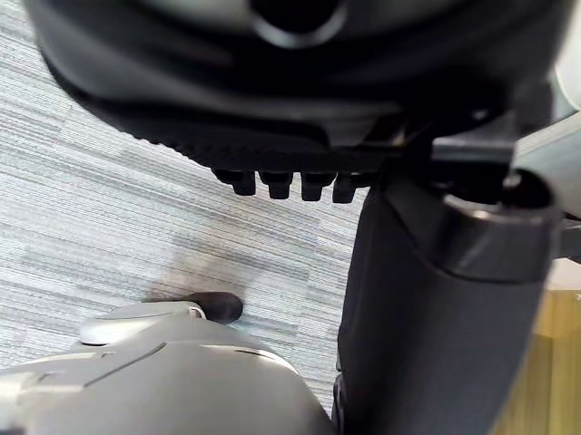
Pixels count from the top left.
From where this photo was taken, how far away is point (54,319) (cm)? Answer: 46 cm
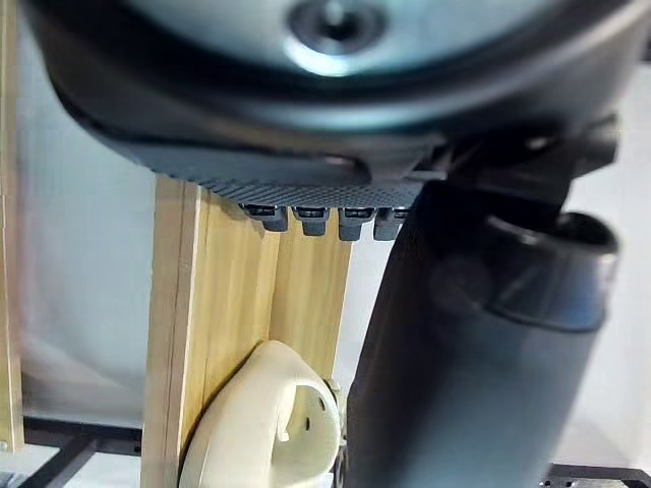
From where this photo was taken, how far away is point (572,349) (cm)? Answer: 5 cm
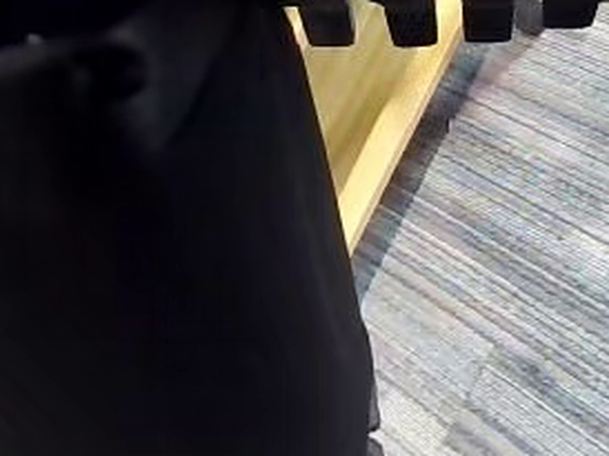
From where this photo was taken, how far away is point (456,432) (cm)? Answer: 62 cm
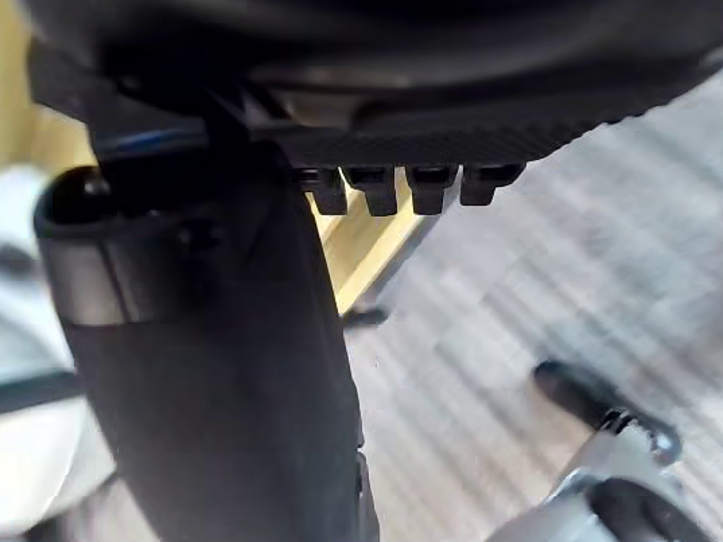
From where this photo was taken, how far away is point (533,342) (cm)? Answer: 60 cm
